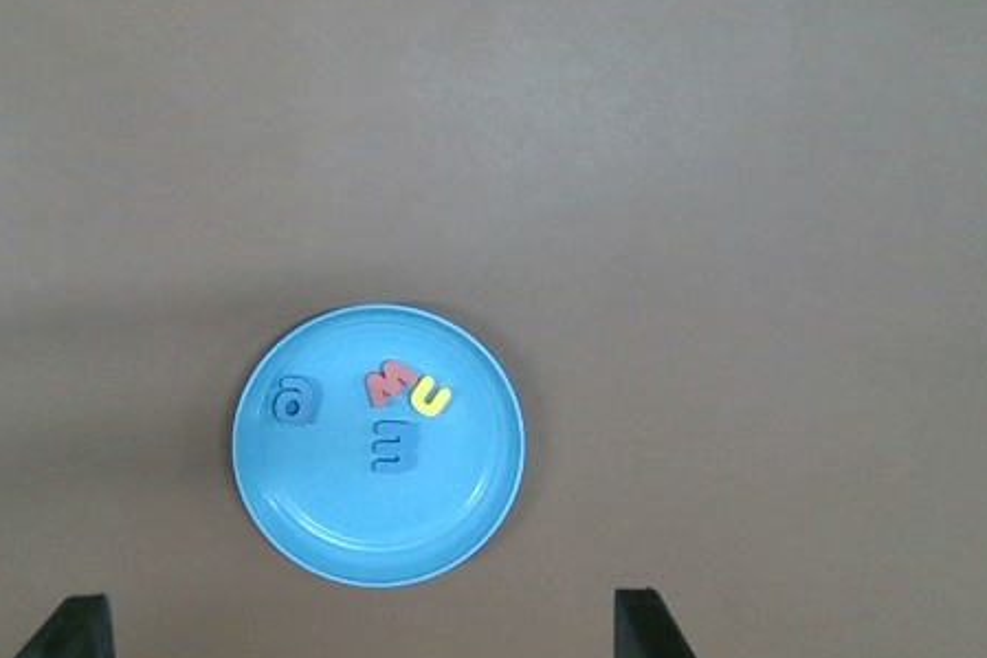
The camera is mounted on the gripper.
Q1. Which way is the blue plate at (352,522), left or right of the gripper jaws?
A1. left

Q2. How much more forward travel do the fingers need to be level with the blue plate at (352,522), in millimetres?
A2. 420

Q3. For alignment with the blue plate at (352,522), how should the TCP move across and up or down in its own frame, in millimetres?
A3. left: 34, down: 150

